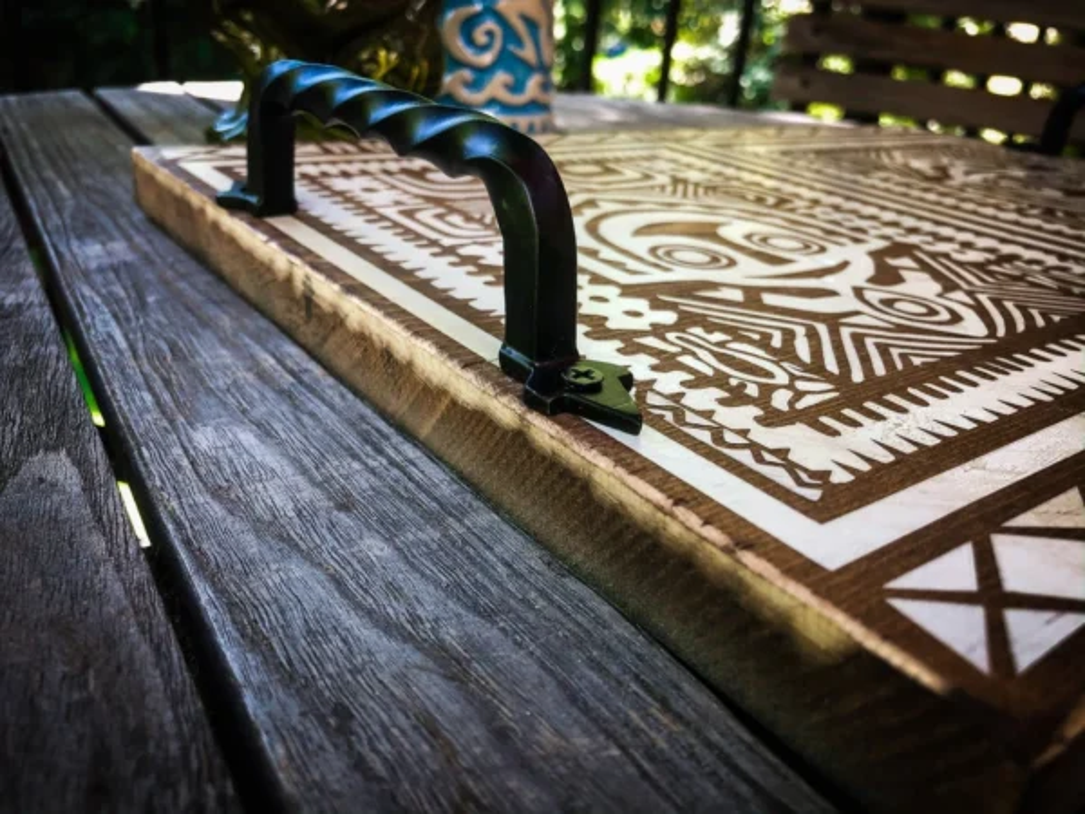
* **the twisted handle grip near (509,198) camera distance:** 11.9 in
